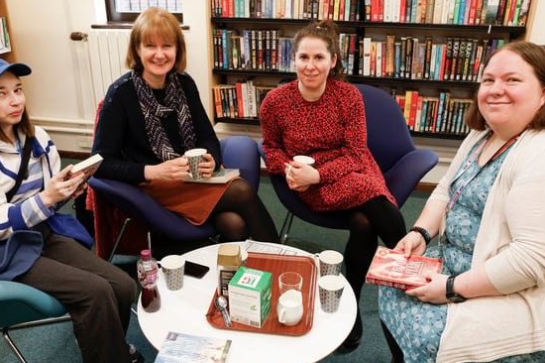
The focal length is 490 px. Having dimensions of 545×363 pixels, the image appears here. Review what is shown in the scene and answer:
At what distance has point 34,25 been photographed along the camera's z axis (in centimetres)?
379

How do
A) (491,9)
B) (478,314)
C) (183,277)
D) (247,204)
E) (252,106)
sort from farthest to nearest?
(252,106)
(491,9)
(247,204)
(183,277)
(478,314)

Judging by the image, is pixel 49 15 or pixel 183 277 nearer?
pixel 183 277

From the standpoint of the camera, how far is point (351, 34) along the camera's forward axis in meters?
3.38

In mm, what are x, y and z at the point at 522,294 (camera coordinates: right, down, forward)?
(675, 305, 1338)

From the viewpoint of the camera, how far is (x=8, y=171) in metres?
1.68

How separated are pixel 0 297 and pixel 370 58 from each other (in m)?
2.70

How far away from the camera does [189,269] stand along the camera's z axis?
1.76 metres

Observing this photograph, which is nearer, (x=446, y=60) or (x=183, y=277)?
(x=183, y=277)

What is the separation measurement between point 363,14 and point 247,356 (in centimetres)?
257

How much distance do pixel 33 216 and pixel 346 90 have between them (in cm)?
146

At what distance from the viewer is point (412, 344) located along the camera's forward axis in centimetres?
138

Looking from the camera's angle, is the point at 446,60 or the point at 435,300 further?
the point at 446,60

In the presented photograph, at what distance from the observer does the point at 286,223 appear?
3.00m

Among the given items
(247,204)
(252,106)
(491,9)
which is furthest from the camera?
(252,106)

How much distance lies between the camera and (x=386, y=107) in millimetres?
2638

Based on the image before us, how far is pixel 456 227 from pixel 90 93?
127 inches

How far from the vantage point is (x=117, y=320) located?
64.0 inches

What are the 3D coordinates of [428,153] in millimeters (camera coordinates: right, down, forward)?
(763, -137, 2432)

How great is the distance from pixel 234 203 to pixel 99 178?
0.61 m

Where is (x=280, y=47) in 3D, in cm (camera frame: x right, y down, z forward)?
(6, -93, 342)

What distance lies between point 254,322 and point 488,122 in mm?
930

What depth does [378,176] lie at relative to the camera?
2323mm
